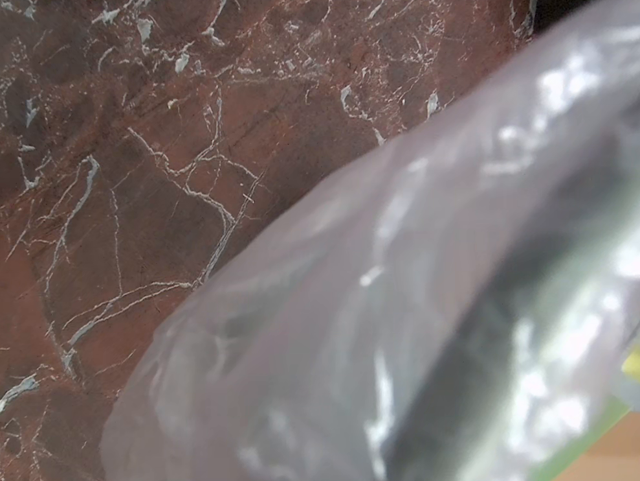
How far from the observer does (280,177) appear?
12.26 inches

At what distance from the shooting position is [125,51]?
0.913 feet

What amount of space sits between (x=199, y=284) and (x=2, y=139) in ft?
0.530

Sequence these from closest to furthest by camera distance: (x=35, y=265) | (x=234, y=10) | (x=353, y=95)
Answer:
(x=35, y=265) < (x=234, y=10) < (x=353, y=95)

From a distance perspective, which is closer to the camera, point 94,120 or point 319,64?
point 94,120

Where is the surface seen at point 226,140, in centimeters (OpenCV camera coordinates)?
(-6.6, -6.5, 30.0)

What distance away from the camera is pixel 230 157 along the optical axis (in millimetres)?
301

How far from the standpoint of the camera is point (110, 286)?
279mm

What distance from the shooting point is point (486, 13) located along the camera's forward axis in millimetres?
349

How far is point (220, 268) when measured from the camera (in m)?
0.301

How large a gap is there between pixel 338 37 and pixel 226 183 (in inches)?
4.84

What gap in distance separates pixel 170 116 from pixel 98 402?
195 millimetres

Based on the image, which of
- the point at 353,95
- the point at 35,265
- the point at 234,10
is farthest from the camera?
the point at 353,95

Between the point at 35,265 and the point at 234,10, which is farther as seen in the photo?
the point at 234,10

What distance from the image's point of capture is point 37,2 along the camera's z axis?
0.856ft

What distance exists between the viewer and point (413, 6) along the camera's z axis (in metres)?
0.334

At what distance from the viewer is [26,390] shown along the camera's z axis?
264mm

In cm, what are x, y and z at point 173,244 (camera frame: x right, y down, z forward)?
(-10.3, 0.2, 29.1)

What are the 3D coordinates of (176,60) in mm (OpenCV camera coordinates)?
(-99, -115, 288)

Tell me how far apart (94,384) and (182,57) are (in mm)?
222

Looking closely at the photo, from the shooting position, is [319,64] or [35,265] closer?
[35,265]

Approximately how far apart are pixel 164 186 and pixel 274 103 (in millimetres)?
94

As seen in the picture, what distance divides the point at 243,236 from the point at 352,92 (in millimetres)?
122
